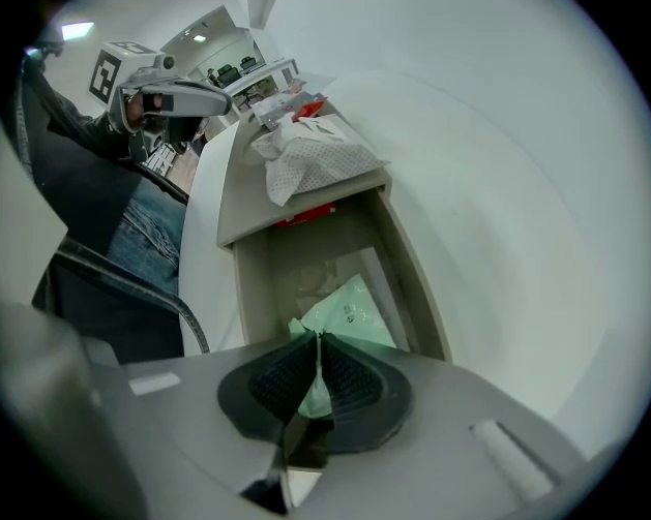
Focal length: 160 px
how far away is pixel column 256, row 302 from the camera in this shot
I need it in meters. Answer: 0.103 meters.
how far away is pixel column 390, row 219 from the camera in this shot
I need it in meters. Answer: 0.086 meters.
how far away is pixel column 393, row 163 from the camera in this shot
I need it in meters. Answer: 0.154 meters.
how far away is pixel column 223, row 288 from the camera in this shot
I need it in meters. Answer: 0.166 meters.
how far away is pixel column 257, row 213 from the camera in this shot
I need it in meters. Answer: 0.092 meters.
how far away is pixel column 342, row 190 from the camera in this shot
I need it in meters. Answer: 0.077 meters.
